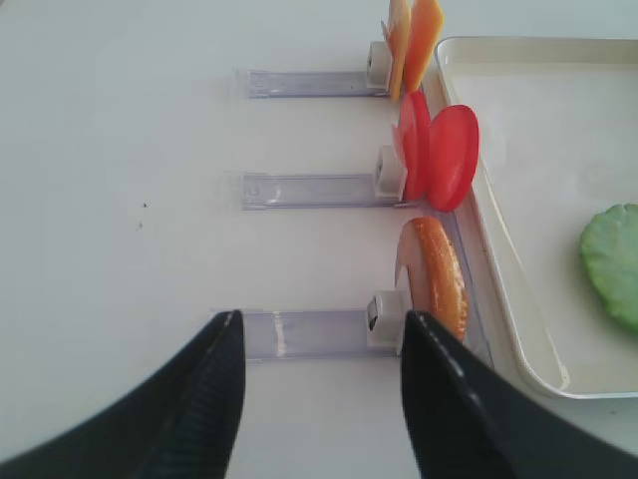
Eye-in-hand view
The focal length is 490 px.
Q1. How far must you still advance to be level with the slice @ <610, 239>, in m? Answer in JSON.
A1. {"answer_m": 0.222}

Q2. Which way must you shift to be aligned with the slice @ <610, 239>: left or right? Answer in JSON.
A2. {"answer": "right"}

